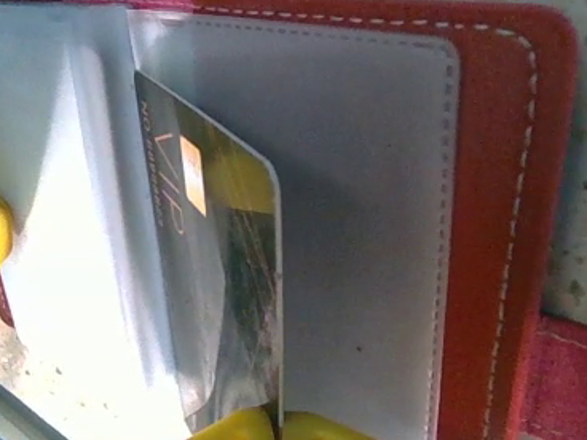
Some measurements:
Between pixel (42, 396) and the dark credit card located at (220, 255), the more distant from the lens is pixel (42, 396).
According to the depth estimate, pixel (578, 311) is 84 mm from the camera.
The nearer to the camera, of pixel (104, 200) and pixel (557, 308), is pixel (557, 308).
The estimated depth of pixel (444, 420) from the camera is 98 mm.
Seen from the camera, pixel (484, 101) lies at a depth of 76 mm.
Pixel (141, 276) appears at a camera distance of 136 mm.
